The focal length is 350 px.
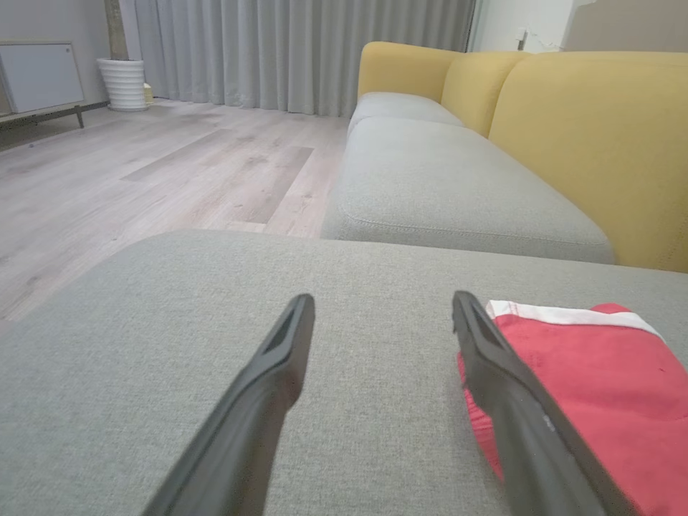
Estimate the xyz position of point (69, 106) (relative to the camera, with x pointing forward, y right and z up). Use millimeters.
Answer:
(2231, -1639, 907)

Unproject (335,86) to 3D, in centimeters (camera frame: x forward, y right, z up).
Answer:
(352.1, -7.4, 168.6)

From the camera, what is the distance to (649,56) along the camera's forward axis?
687 mm

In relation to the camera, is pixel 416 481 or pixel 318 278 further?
pixel 318 278

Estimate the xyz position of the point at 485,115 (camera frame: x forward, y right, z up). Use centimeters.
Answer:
(156.2, 64.6, 65.2)

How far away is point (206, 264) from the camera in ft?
1.29

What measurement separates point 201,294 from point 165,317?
0.04 meters

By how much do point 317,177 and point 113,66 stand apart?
215.3 cm

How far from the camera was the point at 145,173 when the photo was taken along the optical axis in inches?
67.65

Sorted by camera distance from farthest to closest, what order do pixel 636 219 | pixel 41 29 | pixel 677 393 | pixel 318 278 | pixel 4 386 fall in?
pixel 41 29, pixel 636 219, pixel 318 278, pixel 4 386, pixel 677 393

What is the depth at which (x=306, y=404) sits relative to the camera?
23.2 cm

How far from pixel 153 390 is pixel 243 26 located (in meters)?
3.88

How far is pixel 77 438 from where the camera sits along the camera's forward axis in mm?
213

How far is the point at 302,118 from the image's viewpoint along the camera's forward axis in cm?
337.7

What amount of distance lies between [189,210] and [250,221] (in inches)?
9.91

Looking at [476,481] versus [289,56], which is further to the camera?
[289,56]

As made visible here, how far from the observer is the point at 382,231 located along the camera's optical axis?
609 mm

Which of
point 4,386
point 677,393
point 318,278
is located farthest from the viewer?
point 318,278

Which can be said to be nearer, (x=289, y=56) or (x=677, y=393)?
(x=677, y=393)

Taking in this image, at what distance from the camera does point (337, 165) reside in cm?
209.7

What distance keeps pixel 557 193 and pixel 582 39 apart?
1.10 m

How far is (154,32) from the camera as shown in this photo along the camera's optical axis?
3428 mm

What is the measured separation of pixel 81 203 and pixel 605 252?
5.496 feet
